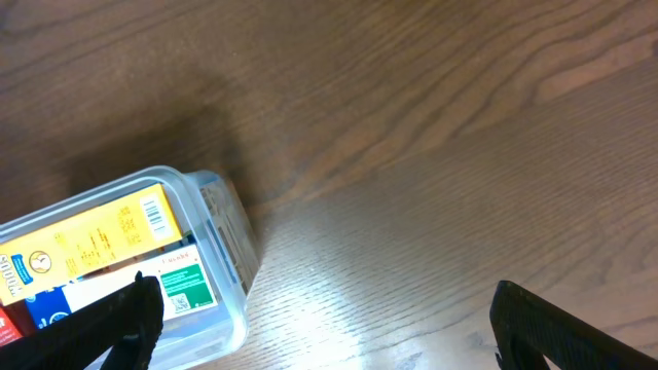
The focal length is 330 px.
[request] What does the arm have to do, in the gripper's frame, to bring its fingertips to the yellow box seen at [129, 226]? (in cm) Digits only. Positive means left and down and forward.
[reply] 13.1, 4.6, 11.4
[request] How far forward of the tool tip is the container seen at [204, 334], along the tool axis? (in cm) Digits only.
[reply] 11.3
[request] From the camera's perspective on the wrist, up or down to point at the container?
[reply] down
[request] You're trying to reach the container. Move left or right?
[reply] left
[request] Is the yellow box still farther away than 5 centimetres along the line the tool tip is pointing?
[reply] yep
